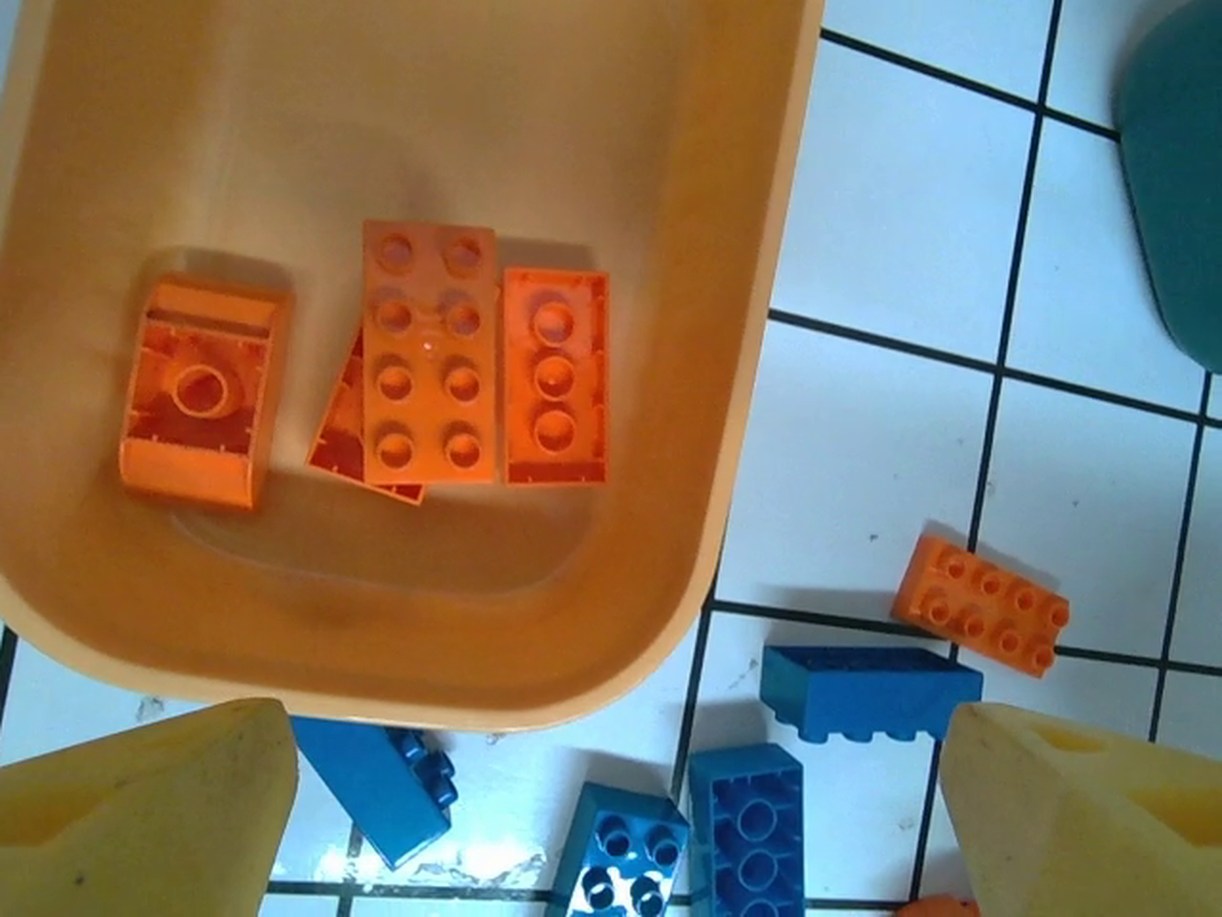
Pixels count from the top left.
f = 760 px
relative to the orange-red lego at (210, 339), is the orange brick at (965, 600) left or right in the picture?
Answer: right
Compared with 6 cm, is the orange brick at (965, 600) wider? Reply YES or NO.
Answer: NO
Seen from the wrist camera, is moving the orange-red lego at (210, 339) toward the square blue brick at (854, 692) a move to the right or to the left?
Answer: right
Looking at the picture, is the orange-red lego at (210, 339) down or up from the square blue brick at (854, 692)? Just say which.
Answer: up
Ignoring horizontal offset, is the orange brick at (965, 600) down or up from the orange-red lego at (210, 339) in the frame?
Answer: down
